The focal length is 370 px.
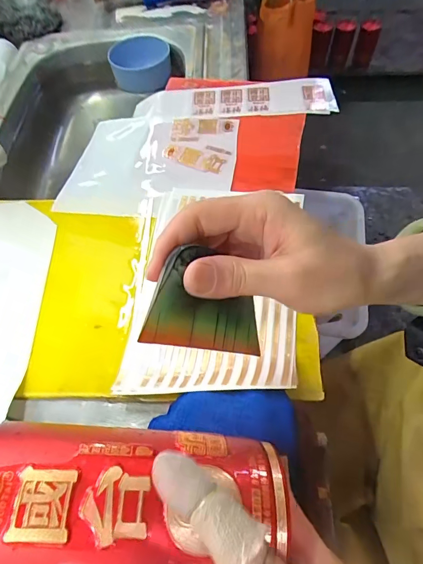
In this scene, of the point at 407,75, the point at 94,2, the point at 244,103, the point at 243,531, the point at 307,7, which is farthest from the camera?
the point at 407,75

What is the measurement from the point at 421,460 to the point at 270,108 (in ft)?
1.530

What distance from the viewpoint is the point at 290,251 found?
7.95 inches

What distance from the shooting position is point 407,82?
6.039 feet

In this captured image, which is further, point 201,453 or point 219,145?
point 219,145

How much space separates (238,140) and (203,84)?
0.456ft

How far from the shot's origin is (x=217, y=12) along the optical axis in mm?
716

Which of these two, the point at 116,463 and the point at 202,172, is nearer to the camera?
the point at 116,463

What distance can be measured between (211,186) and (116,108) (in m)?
0.413

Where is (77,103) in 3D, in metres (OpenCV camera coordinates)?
(-0.262, -0.350, 0.719)

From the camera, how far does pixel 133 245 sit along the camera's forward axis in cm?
41.7

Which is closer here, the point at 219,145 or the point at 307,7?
the point at 219,145

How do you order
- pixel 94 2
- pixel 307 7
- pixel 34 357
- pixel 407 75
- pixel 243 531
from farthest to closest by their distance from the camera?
pixel 407 75, pixel 307 7, pixel 94 2, pixel 34 357, pixel 243 531

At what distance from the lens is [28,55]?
680 mm

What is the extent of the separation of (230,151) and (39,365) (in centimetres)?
34.5

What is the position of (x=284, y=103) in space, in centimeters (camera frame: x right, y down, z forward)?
(10.5, -25.8, 52.9)

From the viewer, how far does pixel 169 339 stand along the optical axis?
0.601ft

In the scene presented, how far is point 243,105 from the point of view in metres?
0.534

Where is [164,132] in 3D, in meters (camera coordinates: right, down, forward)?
(-0.067, -0.212, 0.518)

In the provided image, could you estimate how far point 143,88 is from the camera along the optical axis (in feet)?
2.267

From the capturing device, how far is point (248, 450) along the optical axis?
0.213m

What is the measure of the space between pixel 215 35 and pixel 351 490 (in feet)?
2.366

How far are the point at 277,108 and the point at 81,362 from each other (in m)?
0.433
